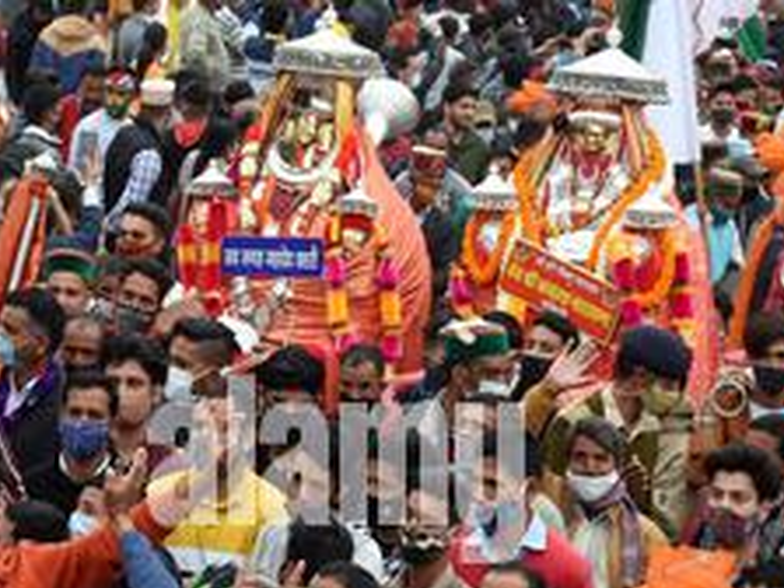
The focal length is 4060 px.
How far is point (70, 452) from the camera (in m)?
10.930
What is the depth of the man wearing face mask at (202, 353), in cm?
1184.0
